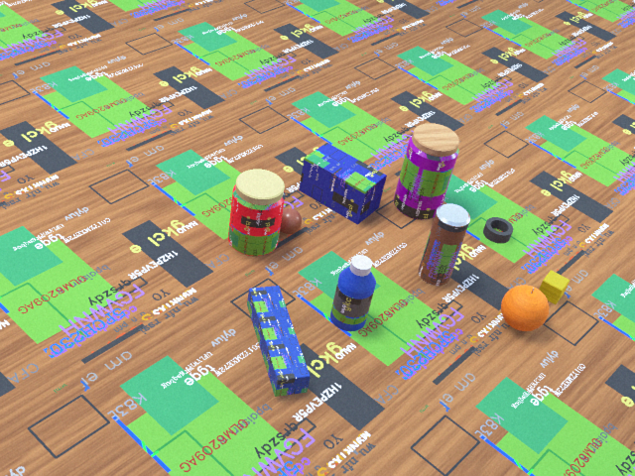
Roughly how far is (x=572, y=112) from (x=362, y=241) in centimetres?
69.9

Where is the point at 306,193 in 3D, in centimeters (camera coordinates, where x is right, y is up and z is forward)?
(-2.0, 7.7, 150.2)

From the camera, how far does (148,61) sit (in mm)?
1757

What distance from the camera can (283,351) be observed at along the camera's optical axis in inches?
46.36

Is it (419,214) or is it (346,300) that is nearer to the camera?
(346,300)

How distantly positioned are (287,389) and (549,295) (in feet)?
1.586

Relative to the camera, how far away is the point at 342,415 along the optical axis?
1.156m

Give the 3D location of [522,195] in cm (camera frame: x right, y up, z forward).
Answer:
(38.2, 7.9, 159.9)

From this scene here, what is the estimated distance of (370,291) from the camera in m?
1.228

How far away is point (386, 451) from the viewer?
3.680 feet

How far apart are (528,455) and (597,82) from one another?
1115 millimetres

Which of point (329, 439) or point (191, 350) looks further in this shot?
point (191, 350)

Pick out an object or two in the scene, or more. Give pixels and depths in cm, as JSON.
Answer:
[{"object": "box", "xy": [278, 341], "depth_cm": 119.0}, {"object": "jar", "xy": [256, 212], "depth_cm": 129.9}]

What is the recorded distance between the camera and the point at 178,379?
1.160m

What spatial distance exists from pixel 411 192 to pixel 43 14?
0.930 m

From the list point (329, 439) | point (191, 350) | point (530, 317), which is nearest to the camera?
point (329, 439)

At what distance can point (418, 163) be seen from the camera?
4.667ft

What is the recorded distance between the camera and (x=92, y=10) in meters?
1.884
